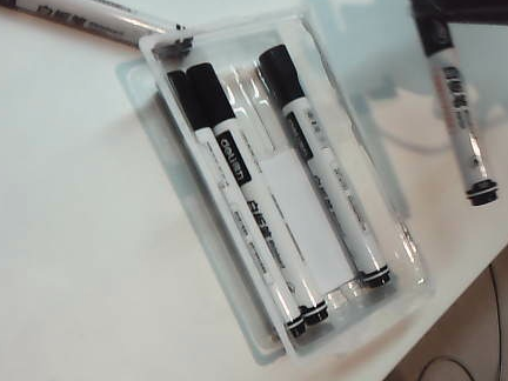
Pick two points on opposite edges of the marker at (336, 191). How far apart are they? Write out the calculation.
Physical size: about 14.1 cm
Endpoints: (268, 49), (381, 285)
Size in the image = sqrt((381 - 268)^2 + (285 - 49)^2) = 262 px
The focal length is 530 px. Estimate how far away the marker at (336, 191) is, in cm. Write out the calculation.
Distance from the camera = focal length * physical size / size in the image = 530 * 14.1 / 262 = 28.5 cm
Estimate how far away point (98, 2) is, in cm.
24.8
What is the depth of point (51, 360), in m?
0.221
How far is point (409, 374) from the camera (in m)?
1.252
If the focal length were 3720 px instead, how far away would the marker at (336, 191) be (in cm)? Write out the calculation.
Distance from the camera = focal length * physical size / size in the image = 3720 * 14.1 / 262 = 200.2 cm
